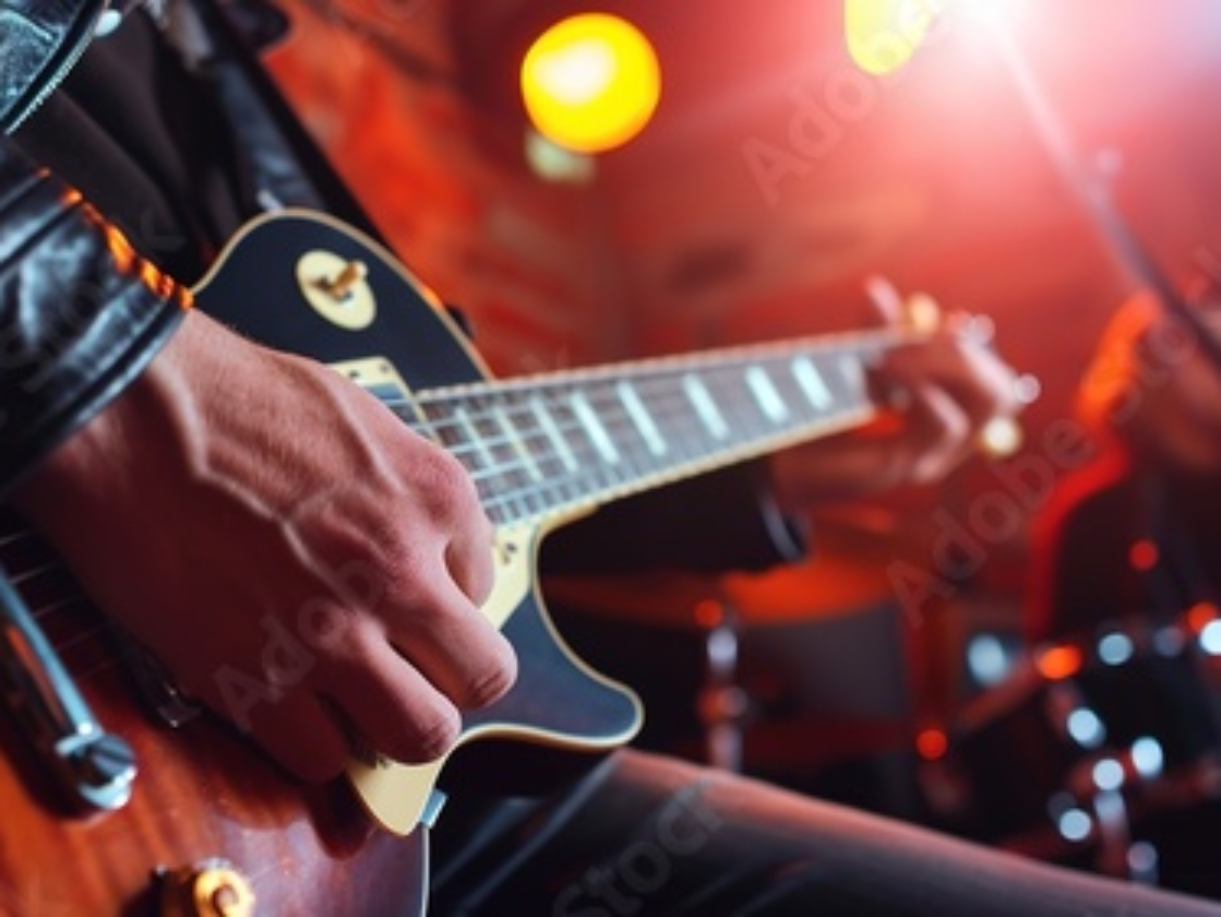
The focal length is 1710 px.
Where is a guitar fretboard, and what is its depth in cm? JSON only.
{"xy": [646, 420], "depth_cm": 89.6}
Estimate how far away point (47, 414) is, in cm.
52.0
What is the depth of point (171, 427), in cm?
54.3
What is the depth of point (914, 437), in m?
1.21
